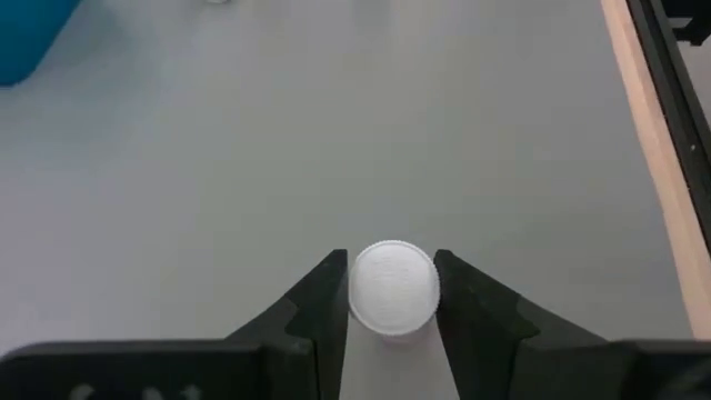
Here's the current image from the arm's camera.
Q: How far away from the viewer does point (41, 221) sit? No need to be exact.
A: 187 mm
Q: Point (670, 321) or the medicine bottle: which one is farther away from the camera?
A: point (670, 321)
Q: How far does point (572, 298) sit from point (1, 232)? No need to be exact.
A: 285 mm
